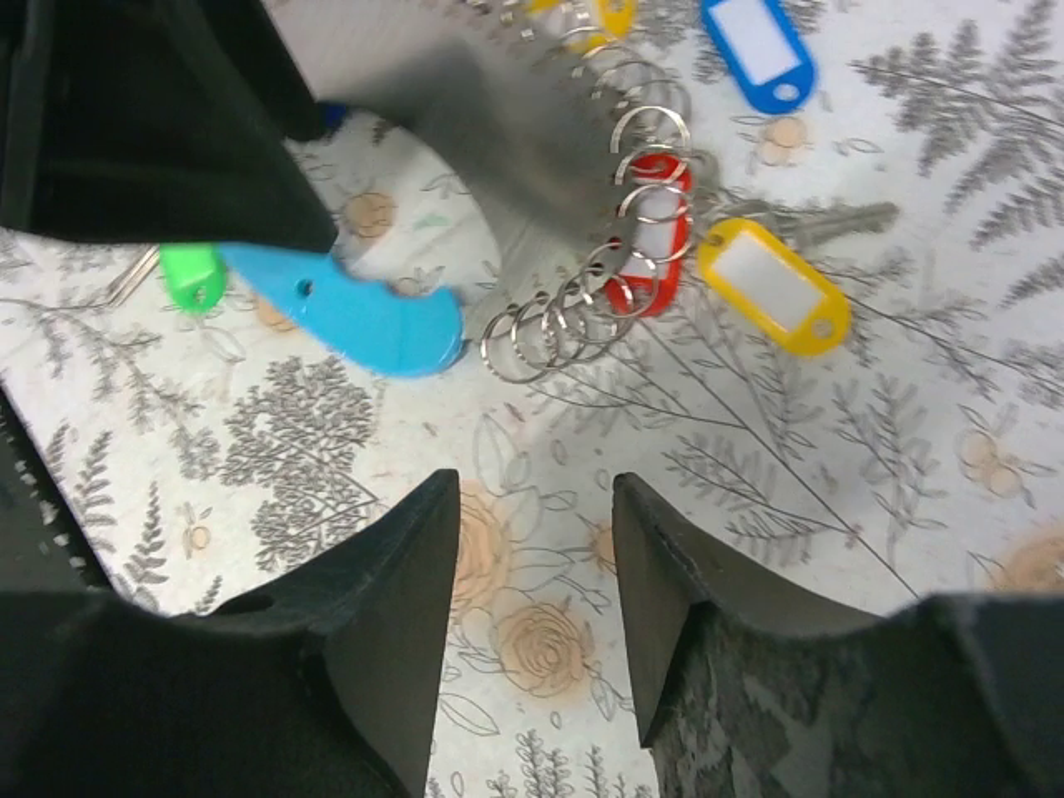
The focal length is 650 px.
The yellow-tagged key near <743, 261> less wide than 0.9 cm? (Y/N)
N.
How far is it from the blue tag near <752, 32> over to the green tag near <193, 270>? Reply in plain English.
Best guess: 20.3 cm.
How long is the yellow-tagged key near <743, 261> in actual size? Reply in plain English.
It's 4.9 cm long.
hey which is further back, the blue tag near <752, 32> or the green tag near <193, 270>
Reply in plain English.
The green tag is farther.
